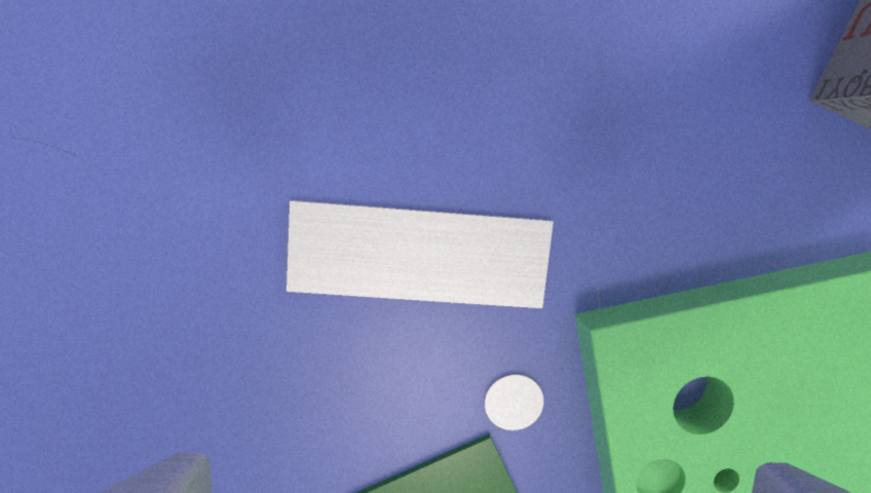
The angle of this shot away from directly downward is 11°.
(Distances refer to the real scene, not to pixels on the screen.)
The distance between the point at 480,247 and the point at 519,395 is 2.5 inches.
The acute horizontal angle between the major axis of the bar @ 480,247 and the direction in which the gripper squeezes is 4°.
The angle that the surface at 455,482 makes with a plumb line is 90°.
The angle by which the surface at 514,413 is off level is 0°.
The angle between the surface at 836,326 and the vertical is 90°.
